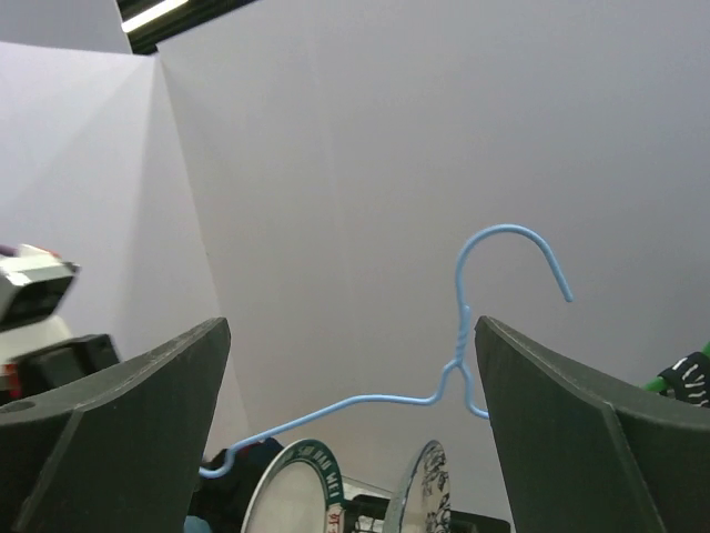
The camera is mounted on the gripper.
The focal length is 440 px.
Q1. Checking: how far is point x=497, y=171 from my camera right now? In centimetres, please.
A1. about 63.8 centimetres

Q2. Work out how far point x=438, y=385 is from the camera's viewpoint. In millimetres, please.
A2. about 769 millimetres

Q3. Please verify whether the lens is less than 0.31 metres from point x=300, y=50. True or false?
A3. false

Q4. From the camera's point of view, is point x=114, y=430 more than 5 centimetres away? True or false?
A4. true

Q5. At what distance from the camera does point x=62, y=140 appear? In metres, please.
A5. about 0.781 metres

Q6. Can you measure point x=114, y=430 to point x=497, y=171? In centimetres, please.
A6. about 63.8 centimetres

